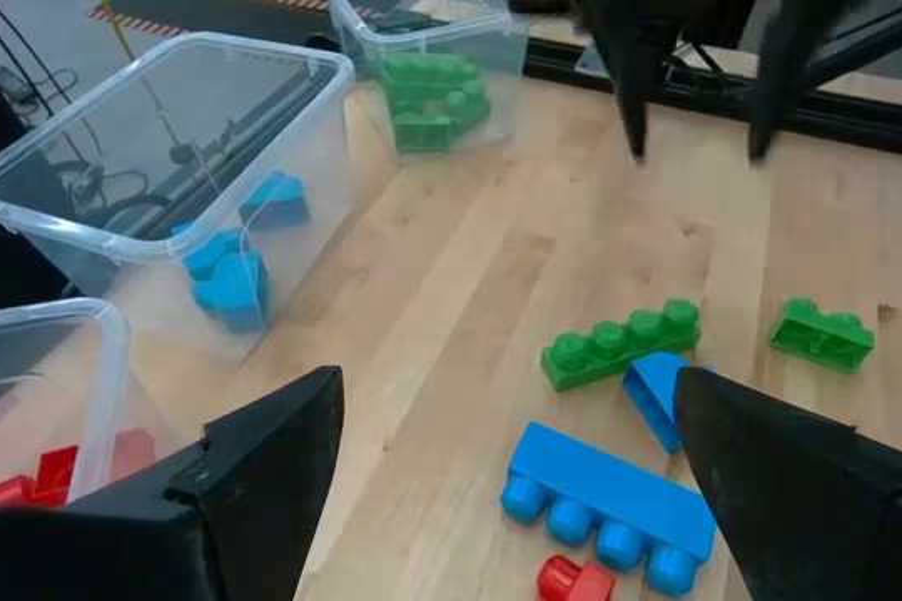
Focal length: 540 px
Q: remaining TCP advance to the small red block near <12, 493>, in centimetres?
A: 18.3 centimetres
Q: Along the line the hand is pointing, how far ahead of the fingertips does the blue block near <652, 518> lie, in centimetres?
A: 17.0 centimetres
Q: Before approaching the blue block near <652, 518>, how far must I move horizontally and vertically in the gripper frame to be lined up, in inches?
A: right by 4.4 inches; down by 7.1 inches
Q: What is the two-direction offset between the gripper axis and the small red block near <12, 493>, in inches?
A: left by 11.5 inches; down by 6.8 inches
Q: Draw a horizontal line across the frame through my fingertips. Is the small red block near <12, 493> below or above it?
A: below
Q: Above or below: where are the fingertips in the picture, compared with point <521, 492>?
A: above
